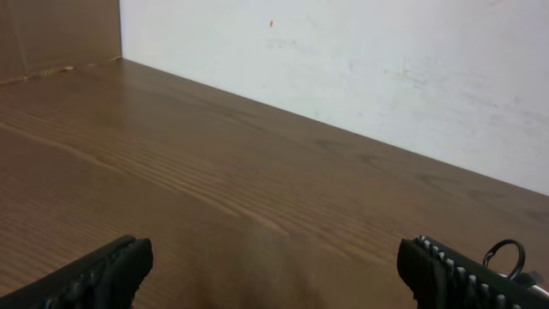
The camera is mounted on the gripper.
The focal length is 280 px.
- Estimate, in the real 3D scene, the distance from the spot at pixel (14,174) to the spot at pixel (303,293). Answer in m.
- Roughly 0.336 meters.
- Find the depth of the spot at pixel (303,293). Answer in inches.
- Depth: 10.4 inches.
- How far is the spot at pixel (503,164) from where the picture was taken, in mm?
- Roughly 561 millimeters from the viewpoint.
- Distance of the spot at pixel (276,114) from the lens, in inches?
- Depth: 23.5 inches.
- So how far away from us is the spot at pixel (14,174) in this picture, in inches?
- The spot at pixel (14,174) sits about 12.0 inches away.
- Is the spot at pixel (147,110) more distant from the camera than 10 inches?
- Yes.
